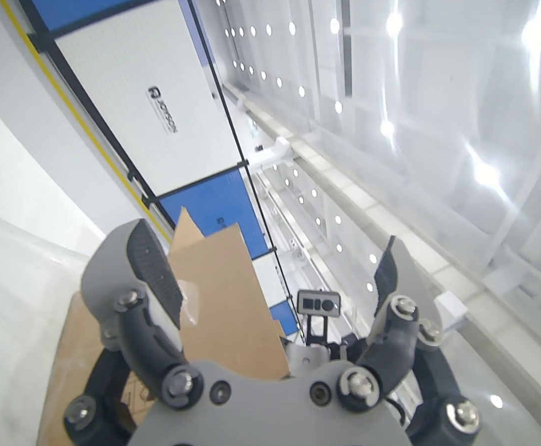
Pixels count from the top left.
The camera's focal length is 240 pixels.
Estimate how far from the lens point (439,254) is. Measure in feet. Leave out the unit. 22.3
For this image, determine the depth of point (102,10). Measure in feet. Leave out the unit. 5.0
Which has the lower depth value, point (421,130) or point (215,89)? point (215,89)
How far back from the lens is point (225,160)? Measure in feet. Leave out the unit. 8.3
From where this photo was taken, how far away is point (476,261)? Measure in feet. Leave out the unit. 21.0
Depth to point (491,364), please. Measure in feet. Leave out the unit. 17.5
